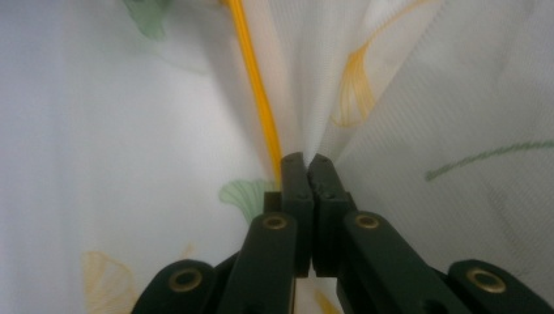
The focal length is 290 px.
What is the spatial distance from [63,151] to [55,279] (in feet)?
0.178

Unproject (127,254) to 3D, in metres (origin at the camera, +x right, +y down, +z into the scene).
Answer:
(-0.062, 0.041, 0.118)

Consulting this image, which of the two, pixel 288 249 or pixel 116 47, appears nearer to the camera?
pixel 288 249

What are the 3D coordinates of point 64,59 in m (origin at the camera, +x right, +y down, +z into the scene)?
(-0.106, -0.049, 0.140)

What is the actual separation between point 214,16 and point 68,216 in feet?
0.397

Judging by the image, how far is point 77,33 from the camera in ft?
0.476

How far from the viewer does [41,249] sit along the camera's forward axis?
11.6cm

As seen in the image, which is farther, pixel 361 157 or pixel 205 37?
pixel 205 37

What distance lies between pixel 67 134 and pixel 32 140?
1.5 centimetres

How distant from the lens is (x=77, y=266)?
0.115 m

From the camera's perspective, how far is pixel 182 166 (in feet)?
0.415

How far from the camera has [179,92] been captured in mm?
133

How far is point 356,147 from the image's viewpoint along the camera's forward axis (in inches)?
5.02

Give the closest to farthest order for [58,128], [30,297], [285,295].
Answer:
[285,295], [30,297], [58,128]

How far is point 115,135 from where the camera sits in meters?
0.132

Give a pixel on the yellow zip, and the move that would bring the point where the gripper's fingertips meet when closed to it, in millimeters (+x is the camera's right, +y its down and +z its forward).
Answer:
[256,92], offset (-19, -39, 29)

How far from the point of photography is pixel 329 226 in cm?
7.8

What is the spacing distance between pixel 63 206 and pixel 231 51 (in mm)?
107
